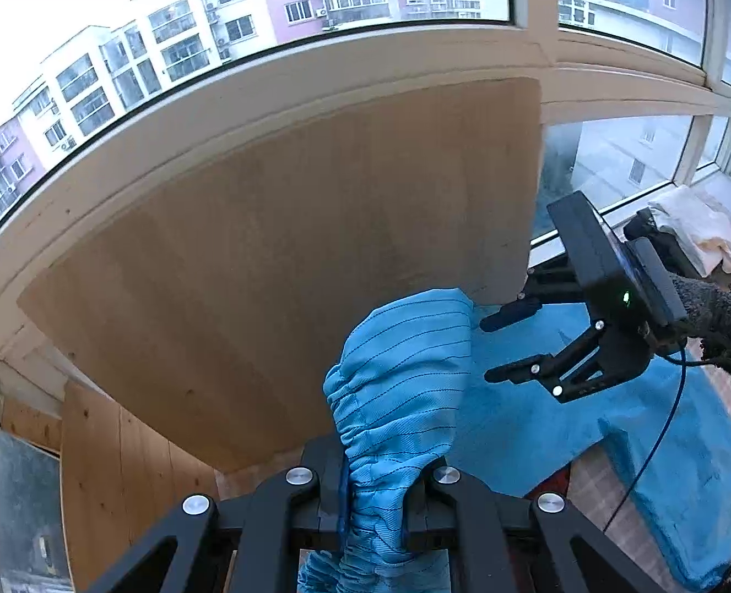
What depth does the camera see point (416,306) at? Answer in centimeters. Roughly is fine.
Roughly 10 cm from the viewpoint.
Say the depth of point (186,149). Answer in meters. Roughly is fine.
0.20 m.
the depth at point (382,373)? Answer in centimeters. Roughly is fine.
About 9 cm from the camera.
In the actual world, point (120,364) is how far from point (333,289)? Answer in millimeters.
It's about 237 mm.
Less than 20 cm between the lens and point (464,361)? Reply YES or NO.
YES
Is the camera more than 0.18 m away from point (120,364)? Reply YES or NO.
YES
